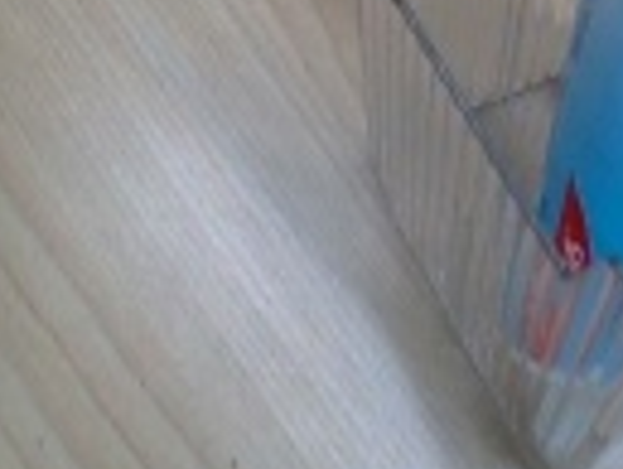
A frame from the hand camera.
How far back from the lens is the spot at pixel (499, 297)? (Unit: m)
0.198 metres.
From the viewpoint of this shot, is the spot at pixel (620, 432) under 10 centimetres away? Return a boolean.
False
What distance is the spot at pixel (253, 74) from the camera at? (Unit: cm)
28.2 centimetres.
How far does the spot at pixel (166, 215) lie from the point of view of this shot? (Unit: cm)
26.3 centimetres.
